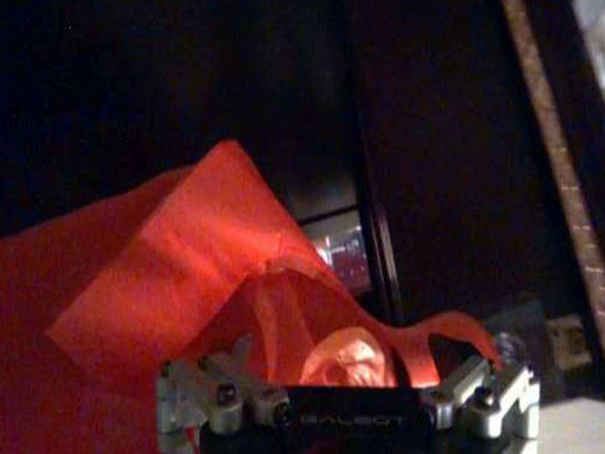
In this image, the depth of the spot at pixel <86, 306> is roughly 23 centimeters.
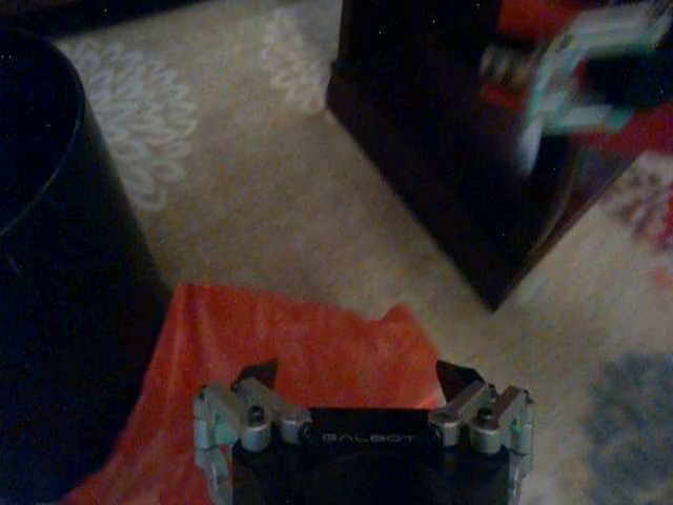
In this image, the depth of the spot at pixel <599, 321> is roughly 53 centimeters.
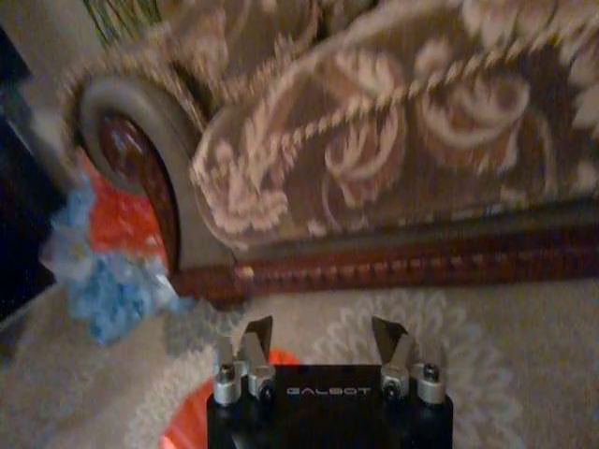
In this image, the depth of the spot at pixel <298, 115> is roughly 52 centimeters.
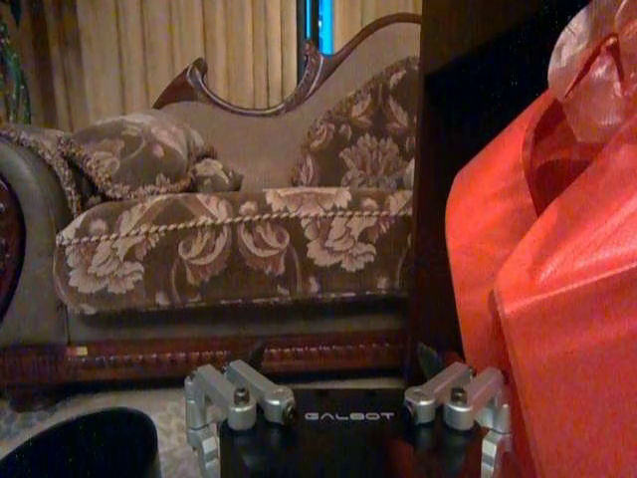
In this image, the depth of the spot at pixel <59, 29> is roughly 208 centimeters.
